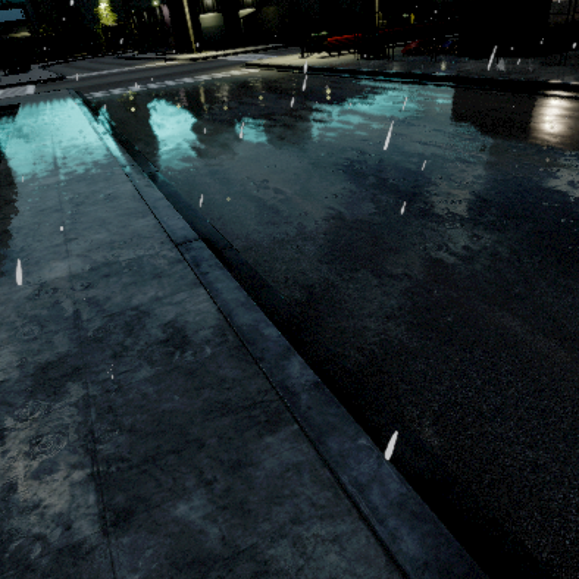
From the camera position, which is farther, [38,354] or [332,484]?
[38,354]

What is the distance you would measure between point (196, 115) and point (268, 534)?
16.9 metres

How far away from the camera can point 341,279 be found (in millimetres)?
5313

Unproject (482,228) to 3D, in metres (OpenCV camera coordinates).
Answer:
(2.49, -0.77, 6.10)

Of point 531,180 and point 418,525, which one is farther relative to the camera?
point 531,180

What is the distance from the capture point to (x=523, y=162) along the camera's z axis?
8.32m

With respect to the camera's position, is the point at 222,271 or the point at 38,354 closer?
the point at 38,354

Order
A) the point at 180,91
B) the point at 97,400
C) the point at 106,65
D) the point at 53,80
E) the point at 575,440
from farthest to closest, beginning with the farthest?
the point at 106,65 > the point at 53,80 > the point at 180,91 > the point at 97,400 > the point at 575,440

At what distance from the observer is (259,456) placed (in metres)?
2.85

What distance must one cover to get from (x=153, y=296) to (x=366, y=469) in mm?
3085

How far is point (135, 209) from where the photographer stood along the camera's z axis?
7.56m

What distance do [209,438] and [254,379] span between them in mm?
626

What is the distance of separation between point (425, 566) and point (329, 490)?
65 centimetres

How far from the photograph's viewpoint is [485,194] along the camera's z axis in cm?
715

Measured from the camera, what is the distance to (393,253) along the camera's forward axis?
18.9ft

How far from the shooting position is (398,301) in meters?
4.76

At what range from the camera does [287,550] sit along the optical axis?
228cm

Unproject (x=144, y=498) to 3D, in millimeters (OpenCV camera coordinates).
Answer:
(-846, 1227, 2669)

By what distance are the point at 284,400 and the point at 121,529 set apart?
4.21 ft

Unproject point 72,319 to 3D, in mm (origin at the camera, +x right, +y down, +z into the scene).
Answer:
(-2131, 310, 4663)

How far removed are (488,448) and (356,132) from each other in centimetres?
1010

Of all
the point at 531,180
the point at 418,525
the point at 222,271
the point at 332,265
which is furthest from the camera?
the point at 531,180

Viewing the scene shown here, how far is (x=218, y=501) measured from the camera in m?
2.59
